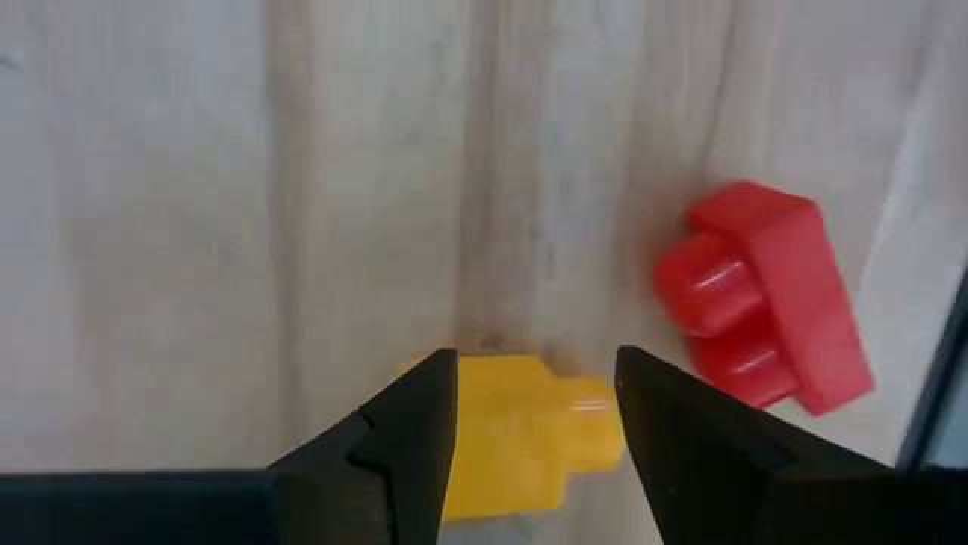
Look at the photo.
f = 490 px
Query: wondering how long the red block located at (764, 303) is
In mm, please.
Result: 61 mm.
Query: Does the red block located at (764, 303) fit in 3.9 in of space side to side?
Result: Yep
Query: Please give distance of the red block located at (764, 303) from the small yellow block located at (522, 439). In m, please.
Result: Somewhere around 0.071 m.
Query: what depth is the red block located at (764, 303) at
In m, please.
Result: The red block located at (764, 303) sits about 0.125 m away.
